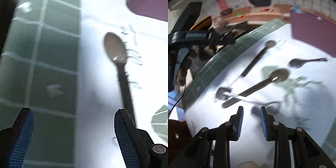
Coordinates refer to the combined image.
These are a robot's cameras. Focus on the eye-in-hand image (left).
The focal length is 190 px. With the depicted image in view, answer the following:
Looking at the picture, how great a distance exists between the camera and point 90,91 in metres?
0.199

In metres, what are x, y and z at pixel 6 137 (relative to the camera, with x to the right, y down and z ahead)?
(-0.037, 0.027, 0.083)

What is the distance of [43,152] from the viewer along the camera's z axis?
0.153 m

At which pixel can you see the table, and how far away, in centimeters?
[41, 45], 19.1 centimeters

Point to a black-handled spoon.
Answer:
(117, 54)

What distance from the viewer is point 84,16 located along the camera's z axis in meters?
0.237

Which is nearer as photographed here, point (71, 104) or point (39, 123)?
point (39, 123)

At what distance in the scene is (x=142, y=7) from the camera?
0.867ft

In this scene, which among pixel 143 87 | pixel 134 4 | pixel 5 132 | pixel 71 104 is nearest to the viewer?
pixel 5 132

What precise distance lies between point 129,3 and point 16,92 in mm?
221

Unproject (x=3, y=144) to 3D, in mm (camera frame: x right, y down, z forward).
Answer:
(-36, 29, 78)

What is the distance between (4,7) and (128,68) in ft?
0.556

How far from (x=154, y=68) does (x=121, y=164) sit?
13.5 centimetres

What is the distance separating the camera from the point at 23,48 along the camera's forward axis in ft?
0.586

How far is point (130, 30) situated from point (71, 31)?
9.3 centimetres

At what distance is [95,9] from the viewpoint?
251 millimetres

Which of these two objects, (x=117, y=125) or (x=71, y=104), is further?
(x=71, y=104)

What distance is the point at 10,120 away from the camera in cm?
14.7

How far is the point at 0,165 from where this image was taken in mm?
68
